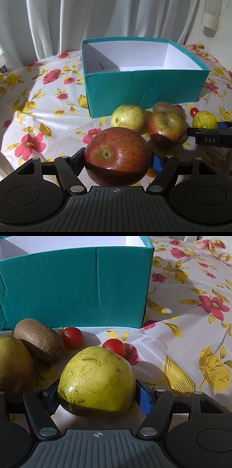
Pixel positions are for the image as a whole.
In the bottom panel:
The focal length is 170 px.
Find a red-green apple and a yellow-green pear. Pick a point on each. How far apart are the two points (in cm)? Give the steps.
Red-green apple: pixel (0, 363), depth ≈ 12.5 cm
Yellow-green pear: pixel (98, 379), depth ≈ 10.3 cm
Difference across the image ≈ 8.2 cm
Depth difference = 12.5 − 10.3 = 2.2 cm
Distance = √(difference across the image² + depth difference²) = √(8.2² + 2.2²) = 8.5 cm
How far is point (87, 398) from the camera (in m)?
0.10
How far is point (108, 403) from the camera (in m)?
0.10
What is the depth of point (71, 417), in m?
0.15
